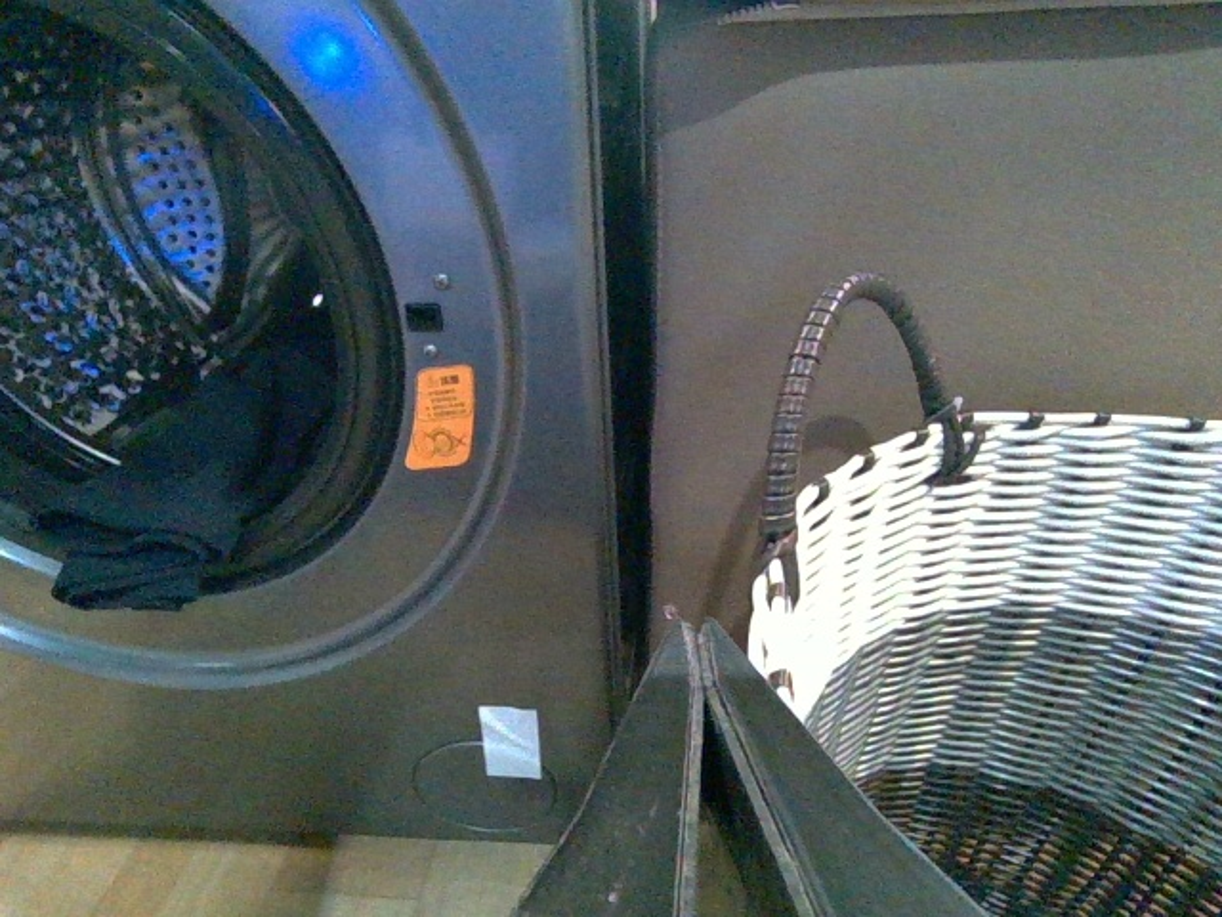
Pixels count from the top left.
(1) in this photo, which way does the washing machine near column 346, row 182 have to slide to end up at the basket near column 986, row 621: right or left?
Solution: right
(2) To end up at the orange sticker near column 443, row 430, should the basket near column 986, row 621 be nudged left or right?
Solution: left
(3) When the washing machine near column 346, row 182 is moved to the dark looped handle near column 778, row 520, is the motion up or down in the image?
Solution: down
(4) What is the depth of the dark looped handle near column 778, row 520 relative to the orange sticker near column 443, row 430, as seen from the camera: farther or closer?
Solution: closer
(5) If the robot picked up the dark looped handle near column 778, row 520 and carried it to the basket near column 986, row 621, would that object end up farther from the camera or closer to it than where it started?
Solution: farther
